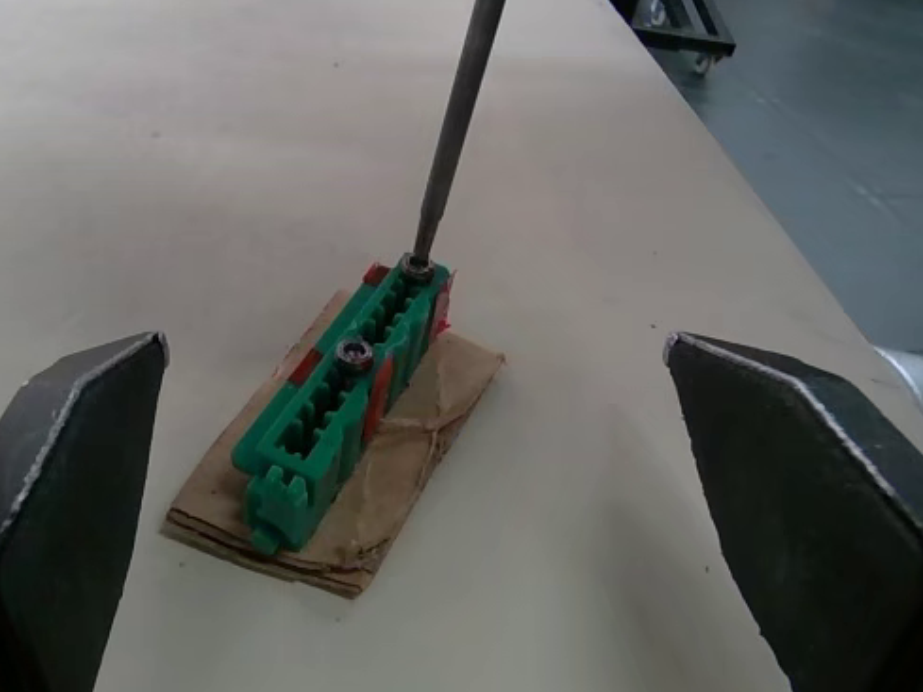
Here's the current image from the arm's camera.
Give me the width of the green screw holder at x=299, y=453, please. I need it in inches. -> 0.5 in.
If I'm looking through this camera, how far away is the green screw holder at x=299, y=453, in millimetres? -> 91 mm.
